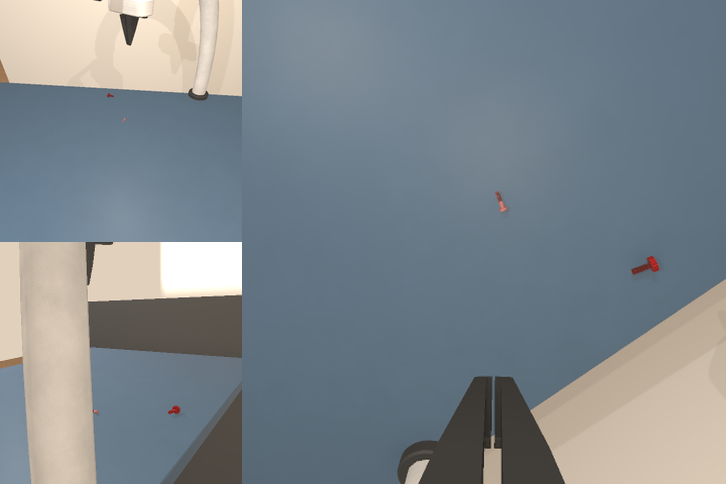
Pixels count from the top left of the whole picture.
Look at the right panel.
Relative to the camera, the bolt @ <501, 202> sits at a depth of 0.435 meters.
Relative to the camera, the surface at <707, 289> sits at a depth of 0.467 meters.
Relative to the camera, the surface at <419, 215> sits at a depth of 0.450 meters.
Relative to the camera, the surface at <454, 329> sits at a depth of 0.496 meters.
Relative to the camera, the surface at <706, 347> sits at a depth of 0.718 meters.
